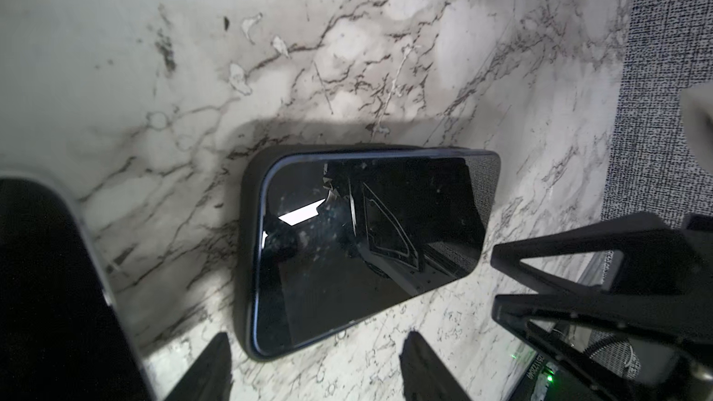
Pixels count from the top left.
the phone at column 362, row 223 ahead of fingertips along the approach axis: 40 mm
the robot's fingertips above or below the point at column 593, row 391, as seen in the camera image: Above
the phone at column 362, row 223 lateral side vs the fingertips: Right
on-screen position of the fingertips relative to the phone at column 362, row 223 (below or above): Below
